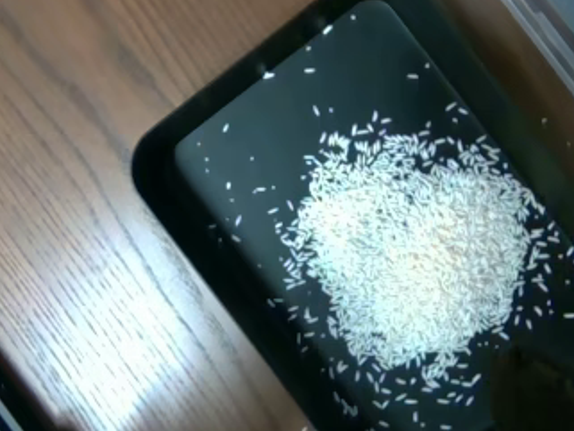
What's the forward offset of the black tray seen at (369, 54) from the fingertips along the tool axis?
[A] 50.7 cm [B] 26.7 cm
B
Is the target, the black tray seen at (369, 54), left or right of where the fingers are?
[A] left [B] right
B
